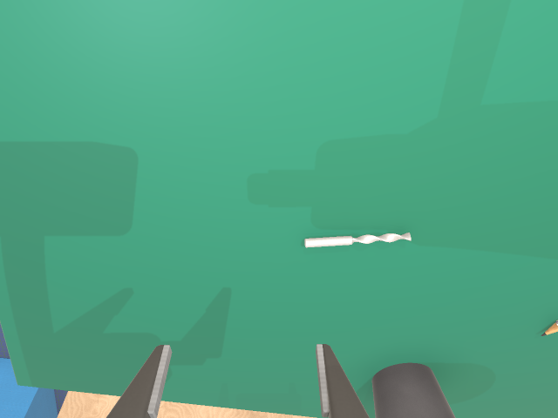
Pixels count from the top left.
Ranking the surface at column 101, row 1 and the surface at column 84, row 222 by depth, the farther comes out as the surface at column 84, row 222.
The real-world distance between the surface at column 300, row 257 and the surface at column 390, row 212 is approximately 6 centimetres.
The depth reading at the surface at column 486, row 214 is 21 centimetres.
